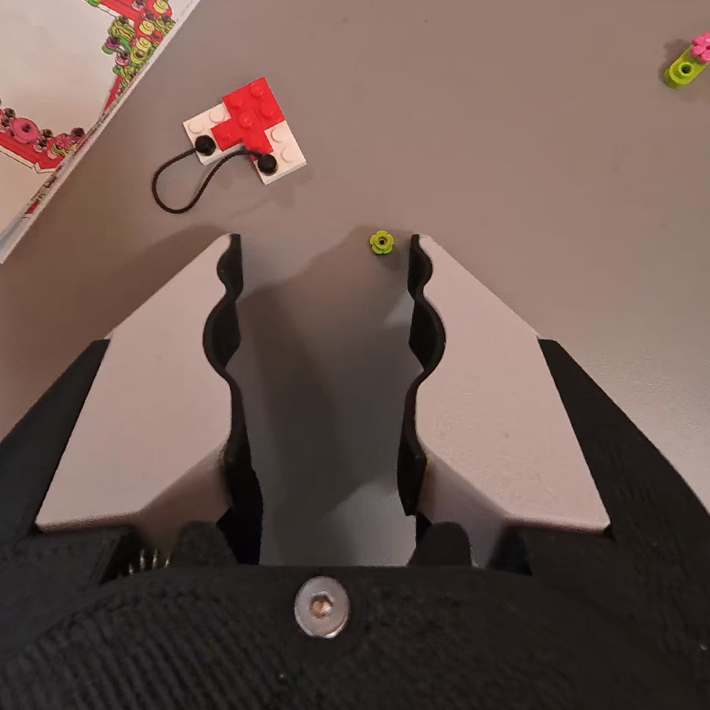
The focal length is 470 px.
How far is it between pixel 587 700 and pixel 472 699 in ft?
0.035

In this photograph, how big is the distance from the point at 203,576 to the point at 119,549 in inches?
0.58

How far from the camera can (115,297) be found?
154mm

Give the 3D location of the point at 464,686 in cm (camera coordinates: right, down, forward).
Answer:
(1.0, 3.0, 5.1)

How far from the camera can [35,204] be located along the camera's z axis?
0.152 metres

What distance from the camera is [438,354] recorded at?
98 millimetres

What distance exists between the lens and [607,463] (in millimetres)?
75

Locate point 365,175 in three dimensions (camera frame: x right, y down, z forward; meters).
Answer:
(0.004, -0.062, 0.151)

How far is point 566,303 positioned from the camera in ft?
0.502

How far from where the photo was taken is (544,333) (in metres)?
0.154

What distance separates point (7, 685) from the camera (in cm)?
4.9

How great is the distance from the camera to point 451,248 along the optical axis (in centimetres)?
15.3

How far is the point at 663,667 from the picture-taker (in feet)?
0.185

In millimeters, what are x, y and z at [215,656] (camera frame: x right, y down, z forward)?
(-14, 29, 51)
